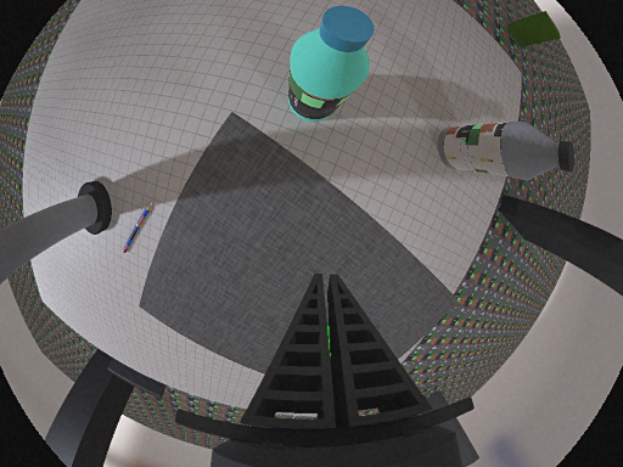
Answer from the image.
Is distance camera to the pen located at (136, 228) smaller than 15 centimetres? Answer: No.
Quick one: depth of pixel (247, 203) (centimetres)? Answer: Pixel (247, 203) sits about 26 centimetres away.
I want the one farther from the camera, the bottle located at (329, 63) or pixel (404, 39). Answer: Pixel (404, 39) is the more distant one.
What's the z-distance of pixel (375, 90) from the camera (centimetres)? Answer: Estimated at 23 centimetres.
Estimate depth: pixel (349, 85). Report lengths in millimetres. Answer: It's roughly 125 millimetres from the lens.
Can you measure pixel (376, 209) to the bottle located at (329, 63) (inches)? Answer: It comes to 8 inches.
